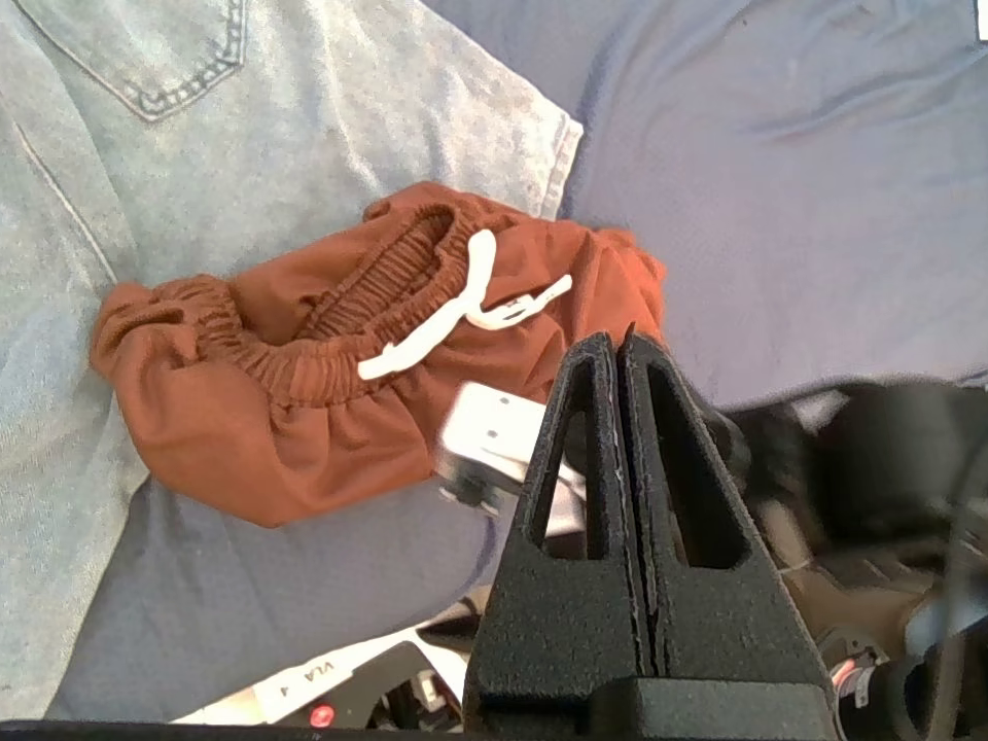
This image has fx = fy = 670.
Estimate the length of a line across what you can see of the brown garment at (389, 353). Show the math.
Real size ≈ 16.4 cm
Edges: (348, 230), (430, 474)
Size in pixels = √((430 - 348)² + (474 - 230)²) = 257 px
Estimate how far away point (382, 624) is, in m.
0.488
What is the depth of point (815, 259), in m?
0.807
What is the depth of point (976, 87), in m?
1.054
